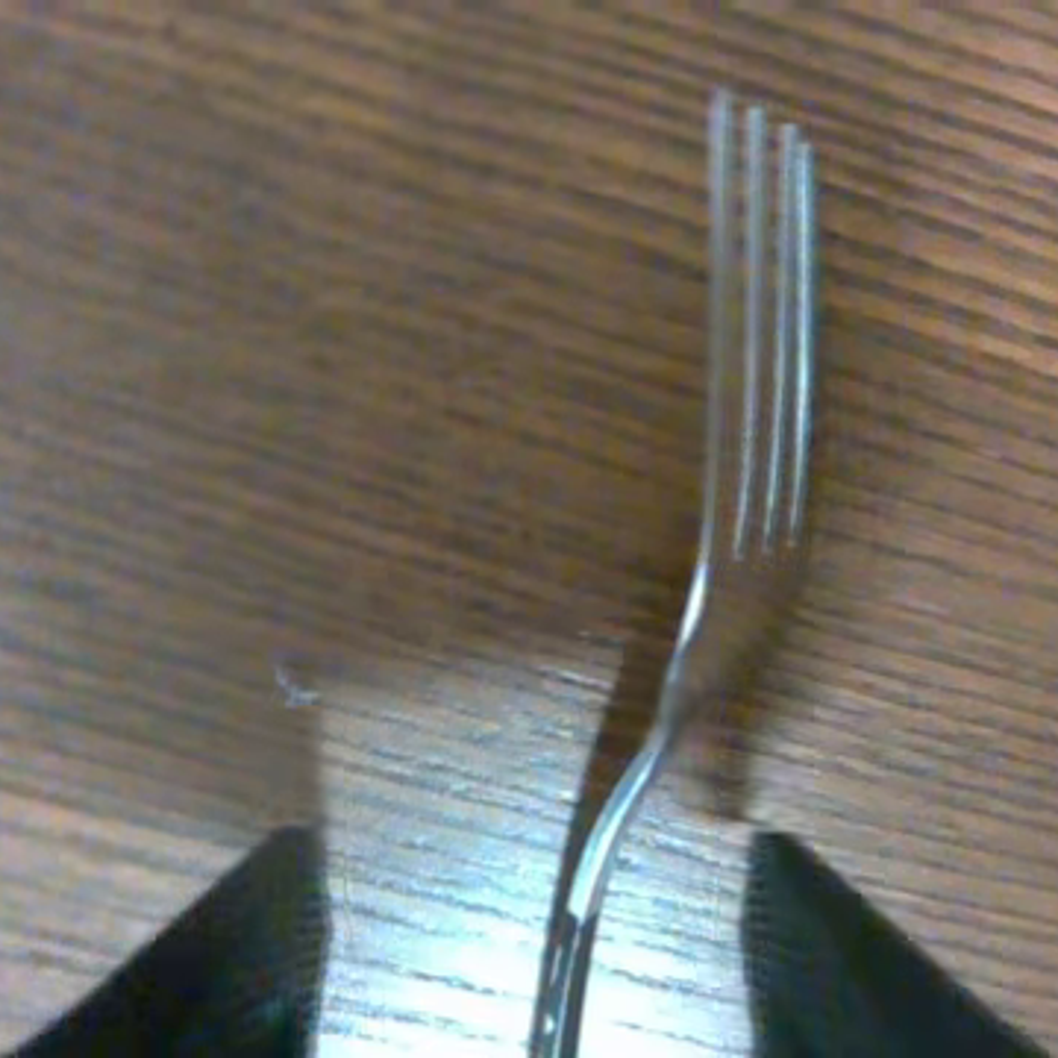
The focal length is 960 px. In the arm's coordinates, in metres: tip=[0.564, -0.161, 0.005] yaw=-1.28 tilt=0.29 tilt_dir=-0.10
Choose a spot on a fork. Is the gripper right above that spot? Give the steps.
Fork: pixel (753, 386)
Where the gripper would land: (512, 833)
Error right in the image: about 0.024 m
Error up in the image: about 0.048 m
Image right, in the arm's axes = (cos(yaw), sin(yaw)) = (cos(-1.28), sin(-1.28)) = (0.287, -0.958)
Image up, in the arm's axes = (-sin(yaw), cos(yaw)) = (0.958, 0.287)
Move = error right * image right + error up * image up = 0.024 * (0.287, -0.958) + 0.048 * (0.958, 0.287) = (0.053, -0.009) m
Target = tip + move = (0.564, -0.161) + (0.053, -0.009) = (0.617, -0.170) m
Distance to move = sqrt(0.053^2 + (-0.009)^2) = 0.054 m
Lined up (within 0.02 m)? 0.054 >= 0.02, so no
